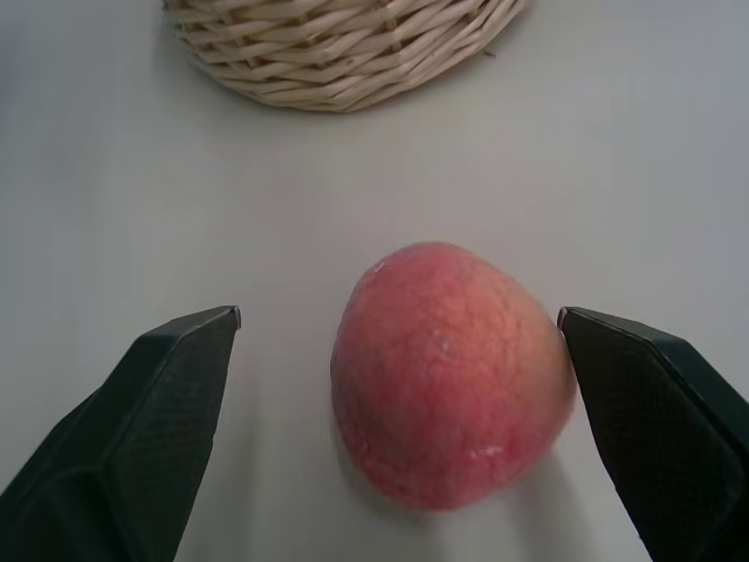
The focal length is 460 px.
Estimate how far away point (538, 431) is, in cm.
8.5
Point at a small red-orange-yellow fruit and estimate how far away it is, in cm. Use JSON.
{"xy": [453, 377], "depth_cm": 8.0}
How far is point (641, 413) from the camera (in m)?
0.071
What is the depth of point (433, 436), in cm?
8.0
